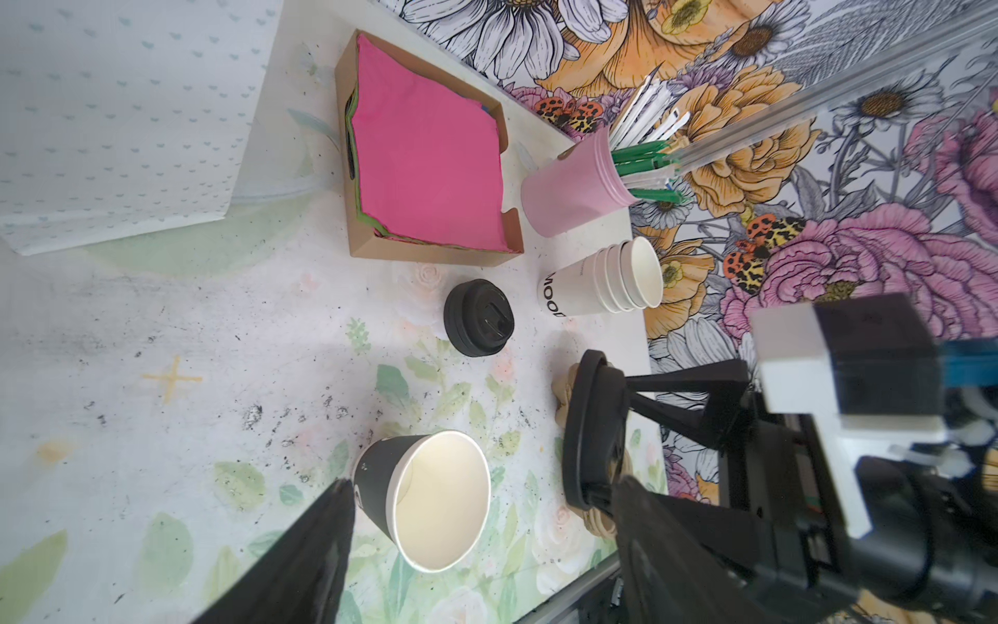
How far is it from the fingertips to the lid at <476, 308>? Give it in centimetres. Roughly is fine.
31 centimeters.
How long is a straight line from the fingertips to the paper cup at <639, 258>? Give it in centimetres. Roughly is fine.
41 centimeters.
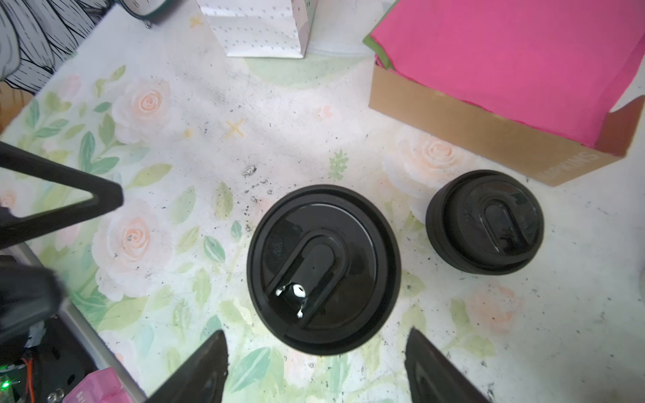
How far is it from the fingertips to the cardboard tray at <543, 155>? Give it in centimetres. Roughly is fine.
25 centimeters.
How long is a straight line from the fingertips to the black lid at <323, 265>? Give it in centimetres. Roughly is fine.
3 centimeters.
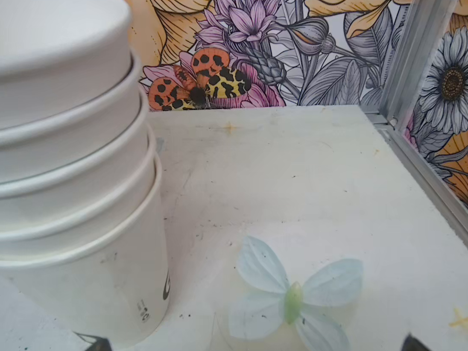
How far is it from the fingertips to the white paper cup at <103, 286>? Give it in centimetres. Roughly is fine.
9 centimeters.
